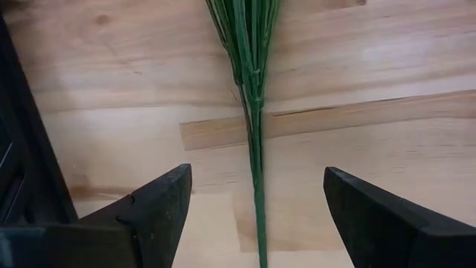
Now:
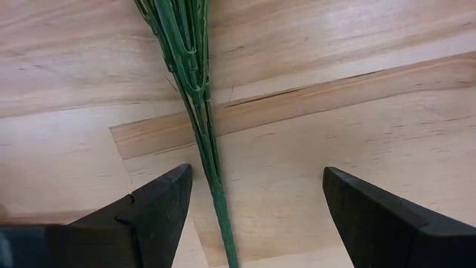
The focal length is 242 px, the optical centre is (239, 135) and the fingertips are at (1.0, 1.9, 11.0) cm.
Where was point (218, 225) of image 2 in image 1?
[255, 216]
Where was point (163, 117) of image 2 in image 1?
[223, 119]
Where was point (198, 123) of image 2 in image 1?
[251, 126]
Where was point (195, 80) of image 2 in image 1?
[256, 92]
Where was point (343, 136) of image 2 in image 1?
[372, 149]
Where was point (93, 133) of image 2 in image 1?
[166, 127]
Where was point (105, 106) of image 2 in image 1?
[180, 107]
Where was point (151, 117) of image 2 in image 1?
[214, 118]
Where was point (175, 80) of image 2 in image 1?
[239, 91]
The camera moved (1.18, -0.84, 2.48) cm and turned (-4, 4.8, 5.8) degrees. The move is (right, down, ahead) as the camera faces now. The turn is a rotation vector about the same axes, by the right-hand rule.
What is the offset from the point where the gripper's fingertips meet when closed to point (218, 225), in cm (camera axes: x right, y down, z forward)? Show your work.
In image 1: (255, 216)
Lens distortion: small
With the camera's turn undone = (255, 216) rotated by (4, -4.8, -5.8) degrees = (242, 196)
Shift in y = 196 - 225 = -29 px
Pixels from centre = 196 - 135 = 61 px
Depth = (focal length · move down - pixels from centre · move ahead) / shift = (242 · (-0.84) - 61 · 2.48) / (-29) = (-203.28 - 151.28) / (-29) = -354.56 / (-29) = 12.2 cm
Right of the camera = (x - centre x) · depth / focal length = (218 - 239) · 12.2 / 242 = -1.1 cm
Down from the camera = (y - centre y) · depth / focal length = (225 - 135) · 12.2 / 242 = 4.5 cm
Offset = (right, down, depth) - fingertips = (-1.1, 4.5, 12.2) - (1.0, 1.9, 11.0) = (-2.1, 2.6, 1.2) cm
Would closing now pinch that exact spot? no
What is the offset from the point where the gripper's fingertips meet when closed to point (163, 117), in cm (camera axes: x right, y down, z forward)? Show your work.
In image 1: (223, 119)
Lens distortion: small
With the camera's turn undone = (223, 119) rotated by (4, -4.8, -5.8) degrees = (200, 104)
Shift in x = 200 - 163 = 37 px
Pixels from centre = 200 - 239 = -39 px
Depth = (focal length · move right - pixels from centre · move ahead) / shift = (242 · 1.18 - (-39) · 2.48) / 37 = (285.56 - (-96.72)) / 37 = 382.28 / 37 = 10.3 cm
Right of the camera = (x - centre x) · depth / focal length = (163 - 239) · 10.3 / 242 = -3.2 cm
Down from the camera = (y - centre y) · depth / focal length = (117 - 135) · 10.3 / 242 = -0.8 cm
Offset = (right, down, depth) - fingertips = (-3.2, -0.8, 10.3) - (1.0, 1.9, 11.0) = (-4.2, -2.7, -0.7) cm
Would closing now pinch that exact spot? no
